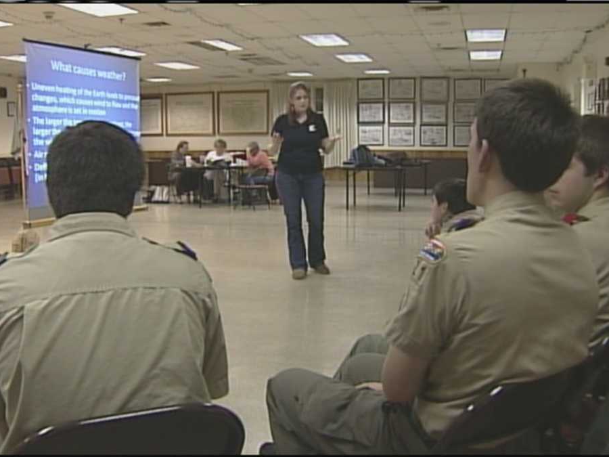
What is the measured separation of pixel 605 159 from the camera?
220 cm

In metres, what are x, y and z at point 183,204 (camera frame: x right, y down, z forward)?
(-2.05, -0.40, 13.12)

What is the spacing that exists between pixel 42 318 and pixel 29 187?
5831mm

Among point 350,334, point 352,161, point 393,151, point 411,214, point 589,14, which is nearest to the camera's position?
point 350,334

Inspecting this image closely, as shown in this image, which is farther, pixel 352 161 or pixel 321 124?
pixel 352 161

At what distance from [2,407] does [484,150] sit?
107 cm

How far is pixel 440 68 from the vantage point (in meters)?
16.0

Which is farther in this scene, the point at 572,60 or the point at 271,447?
the point at 572,60

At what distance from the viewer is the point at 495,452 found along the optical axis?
146 centimetres

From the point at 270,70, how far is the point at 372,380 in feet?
47.2

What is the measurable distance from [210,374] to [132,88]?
690 centimetres

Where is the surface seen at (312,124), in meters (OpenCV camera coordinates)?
(0.06, -0.78, 5.81)

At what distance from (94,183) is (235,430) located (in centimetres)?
56

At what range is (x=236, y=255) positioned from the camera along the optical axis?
23.7 ft

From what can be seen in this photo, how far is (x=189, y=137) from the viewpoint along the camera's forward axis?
63.9 feet

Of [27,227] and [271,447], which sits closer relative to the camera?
[271,447]

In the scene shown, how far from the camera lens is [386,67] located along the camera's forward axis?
1565 cm

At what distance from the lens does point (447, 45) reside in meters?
12.1

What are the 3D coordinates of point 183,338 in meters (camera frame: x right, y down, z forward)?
(-0.23, 0.21, 1.46)

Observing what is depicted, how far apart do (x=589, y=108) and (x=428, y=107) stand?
21.7ft

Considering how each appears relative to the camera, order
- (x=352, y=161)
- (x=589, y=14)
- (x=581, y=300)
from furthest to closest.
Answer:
(x=352, y=161) > (x=589, y=14) > (x=581, y=300)

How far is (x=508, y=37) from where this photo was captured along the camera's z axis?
11232mm

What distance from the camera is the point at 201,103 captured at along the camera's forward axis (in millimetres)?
19267
